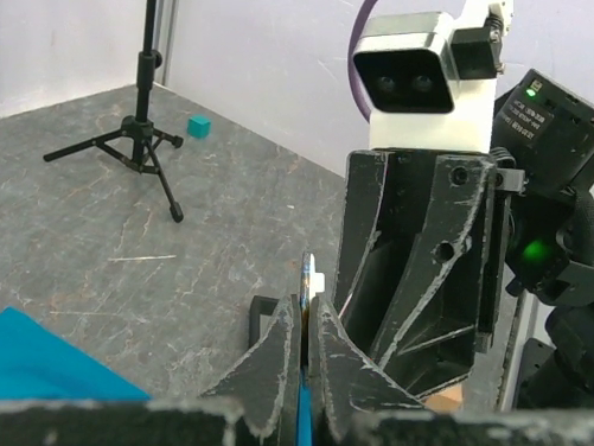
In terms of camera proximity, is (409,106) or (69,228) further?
(69,228)

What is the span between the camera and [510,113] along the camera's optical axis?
278mm

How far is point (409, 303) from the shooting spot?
0.202 m

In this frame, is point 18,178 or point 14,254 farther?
point 18,178

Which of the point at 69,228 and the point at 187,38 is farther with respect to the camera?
the point at 187,38

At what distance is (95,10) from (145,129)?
284mm

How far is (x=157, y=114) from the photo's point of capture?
82.4cm

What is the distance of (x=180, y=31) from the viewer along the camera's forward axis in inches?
35.54

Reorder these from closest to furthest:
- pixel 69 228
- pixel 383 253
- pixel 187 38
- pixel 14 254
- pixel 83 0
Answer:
pixel 383 253
pixel 14 254
pixel 69 228
pixel 83 0
pixel 187 38

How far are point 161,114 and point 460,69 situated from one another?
67.7 centimetres

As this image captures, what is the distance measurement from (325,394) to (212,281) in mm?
477

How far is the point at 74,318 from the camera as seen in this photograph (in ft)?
1.508

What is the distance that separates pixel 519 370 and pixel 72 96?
0.726 m

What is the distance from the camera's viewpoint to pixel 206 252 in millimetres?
583

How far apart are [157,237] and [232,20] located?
0.441 metres

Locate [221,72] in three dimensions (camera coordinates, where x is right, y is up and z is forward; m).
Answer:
(-0.130, 0.257, 0.897)

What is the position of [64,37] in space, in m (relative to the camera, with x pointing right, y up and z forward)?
(-0.335, 0.267, 0.758)

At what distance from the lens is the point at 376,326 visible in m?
0.220

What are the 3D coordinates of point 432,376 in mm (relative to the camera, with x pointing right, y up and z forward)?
(60, -68, 223)

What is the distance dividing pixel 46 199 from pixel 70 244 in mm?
83

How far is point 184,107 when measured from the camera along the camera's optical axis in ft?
2.864

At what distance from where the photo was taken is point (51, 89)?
2.531 ft

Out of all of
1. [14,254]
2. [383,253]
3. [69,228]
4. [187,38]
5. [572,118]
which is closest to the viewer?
[383,253]
